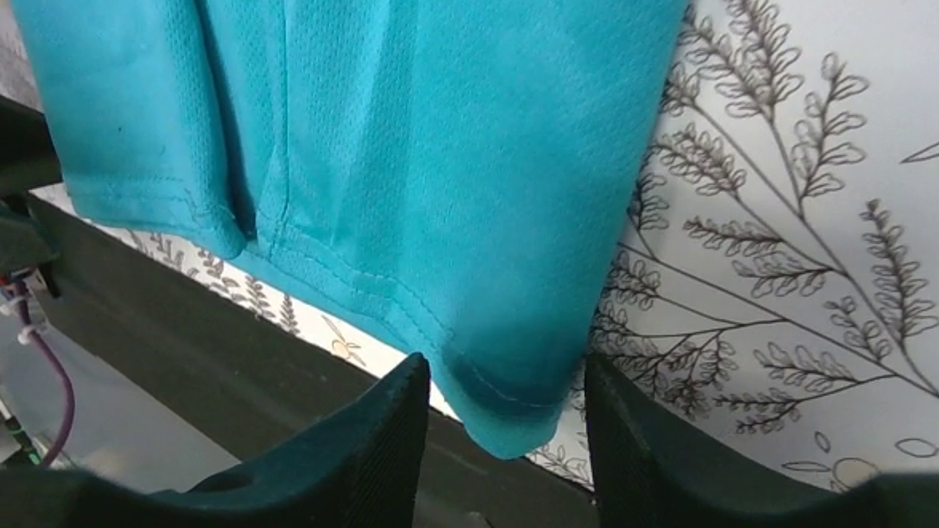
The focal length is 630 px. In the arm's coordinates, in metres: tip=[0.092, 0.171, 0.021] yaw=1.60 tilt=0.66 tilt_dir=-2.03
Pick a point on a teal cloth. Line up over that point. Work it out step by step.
Teal cloth: at (385, 99)
Spot straight below the gripper: (505, 366)
Offset right in the image ~ -0.035 m
Offset up in the image ~ 0.057 m
Image right, in the arm's axes = (cos(yaw), sin(yaw)) = (cos(1.60), sin(1.60)) = (-0.029, 1.000)
Image up, in the arm's axes = (-sin(yaw), cos(yaw)) = (-1.000, -0.029)
Move = offset right * image right + offset up * image up = -0.035 * (-0.029, 1.000) + 0.057 * (-1.000, -0.029) = (-0.056, -0.037) m
Target = tip + move = (0.092, 0.171) + (-0.056, -0.037) = (0.036, 0.134) m
Distance to move = sqrt((-0.056)**2 + (-0.037)**2) = 0.067 m
Lined up to begin with (within 0.02 m)? 0.067 >= 0.02, so no
